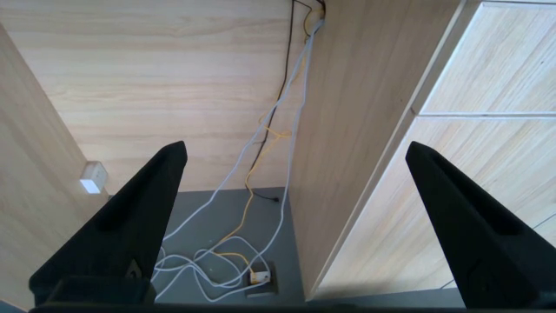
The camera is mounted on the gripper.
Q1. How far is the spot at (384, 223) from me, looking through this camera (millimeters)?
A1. about 563 millimeters

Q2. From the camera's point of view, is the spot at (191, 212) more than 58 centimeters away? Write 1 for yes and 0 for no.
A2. 1

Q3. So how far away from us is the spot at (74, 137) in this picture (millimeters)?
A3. about 958 millimeters

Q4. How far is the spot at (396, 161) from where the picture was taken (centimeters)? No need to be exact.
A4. about 42 centimeters

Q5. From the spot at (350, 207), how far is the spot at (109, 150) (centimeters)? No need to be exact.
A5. about 85 centimeters

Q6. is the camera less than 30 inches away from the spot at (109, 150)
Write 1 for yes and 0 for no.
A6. 0

